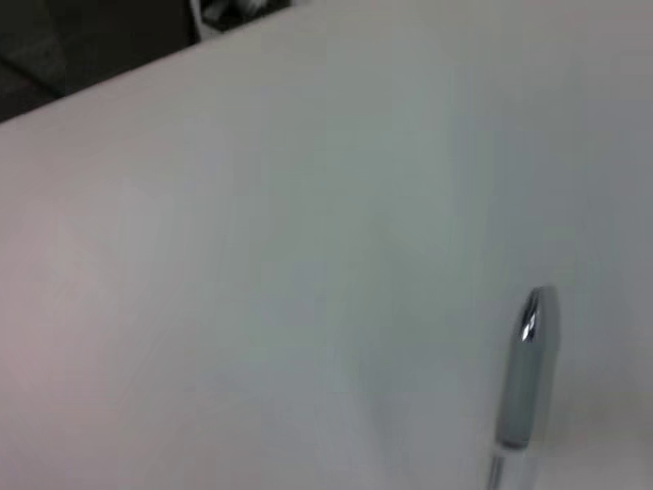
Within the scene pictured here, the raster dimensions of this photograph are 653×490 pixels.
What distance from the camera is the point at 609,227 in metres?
0.212

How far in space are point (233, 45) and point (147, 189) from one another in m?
0.065

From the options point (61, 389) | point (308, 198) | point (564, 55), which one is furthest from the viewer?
point (61, 389)

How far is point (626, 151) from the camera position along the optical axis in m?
0.208

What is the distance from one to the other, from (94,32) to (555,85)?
1089 mm

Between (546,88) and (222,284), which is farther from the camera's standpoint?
(222,284)

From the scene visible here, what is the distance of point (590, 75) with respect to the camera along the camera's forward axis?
0.206m

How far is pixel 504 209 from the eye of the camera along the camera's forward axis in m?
0.219

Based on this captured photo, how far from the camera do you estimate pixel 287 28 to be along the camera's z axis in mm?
225

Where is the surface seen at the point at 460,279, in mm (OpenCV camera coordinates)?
(51, 11, 226)

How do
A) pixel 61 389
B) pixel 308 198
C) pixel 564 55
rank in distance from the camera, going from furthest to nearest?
1. pixel 61 389
2. pixel 308 198
3. pixel 564 55

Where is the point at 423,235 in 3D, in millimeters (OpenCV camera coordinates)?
(38, -4, 226)

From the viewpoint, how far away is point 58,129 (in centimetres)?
25.2

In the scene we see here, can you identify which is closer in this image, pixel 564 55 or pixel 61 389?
pixel 564 55

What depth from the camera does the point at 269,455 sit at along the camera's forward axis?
25.3 centimetres

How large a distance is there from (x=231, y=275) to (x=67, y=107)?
0.093 m

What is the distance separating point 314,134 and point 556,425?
13.7cm

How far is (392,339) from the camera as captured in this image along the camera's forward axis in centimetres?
23.5

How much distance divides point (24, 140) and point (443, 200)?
17.0 centimetres

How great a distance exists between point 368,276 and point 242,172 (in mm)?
62

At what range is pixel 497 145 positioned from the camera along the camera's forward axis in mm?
216

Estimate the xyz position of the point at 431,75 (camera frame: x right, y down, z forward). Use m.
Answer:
(0.039, -0.060, 0.217)
